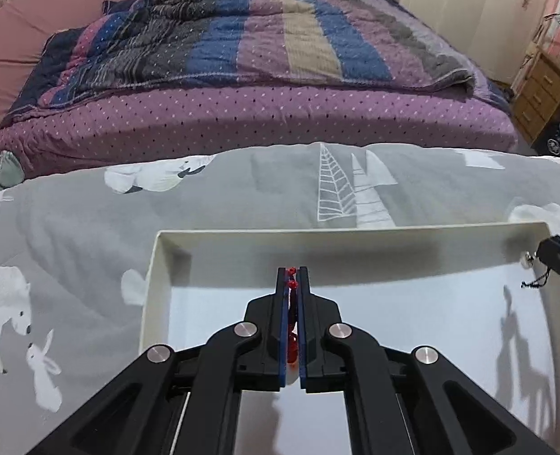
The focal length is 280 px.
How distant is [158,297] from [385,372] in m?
0.136

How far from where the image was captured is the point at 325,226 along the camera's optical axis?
0.681 feet

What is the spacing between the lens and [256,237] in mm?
168

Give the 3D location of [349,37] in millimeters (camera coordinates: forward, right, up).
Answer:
(872, 267, 737)

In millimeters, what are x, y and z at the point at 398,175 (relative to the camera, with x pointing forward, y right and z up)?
(230, 106, 46)

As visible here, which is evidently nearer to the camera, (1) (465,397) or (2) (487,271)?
(1) (465,397)

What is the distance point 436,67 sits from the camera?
0.751 metres

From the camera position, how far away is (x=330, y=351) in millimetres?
76

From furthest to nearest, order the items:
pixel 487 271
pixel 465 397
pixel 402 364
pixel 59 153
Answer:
pixel 59 153 > pixel 487 271 > pixel 402 364 > pixel 465 397

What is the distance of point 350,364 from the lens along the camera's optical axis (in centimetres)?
6.7

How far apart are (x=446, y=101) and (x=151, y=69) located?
100.8cm

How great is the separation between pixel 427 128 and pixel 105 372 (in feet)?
3.123

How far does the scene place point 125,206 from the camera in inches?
8.09

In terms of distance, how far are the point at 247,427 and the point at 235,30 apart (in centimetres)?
119.0

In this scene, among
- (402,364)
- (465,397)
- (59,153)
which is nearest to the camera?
(465,397)

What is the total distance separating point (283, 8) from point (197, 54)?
2.004ft

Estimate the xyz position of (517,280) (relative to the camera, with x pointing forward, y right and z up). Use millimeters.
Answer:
(182, 215, -54)

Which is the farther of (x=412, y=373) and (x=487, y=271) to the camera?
(x=487, y=271)

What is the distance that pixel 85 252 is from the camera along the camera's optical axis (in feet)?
0.599

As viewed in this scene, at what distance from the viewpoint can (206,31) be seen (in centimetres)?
89.3

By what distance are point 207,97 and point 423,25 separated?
134.1 cm

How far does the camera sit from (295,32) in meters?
0.878
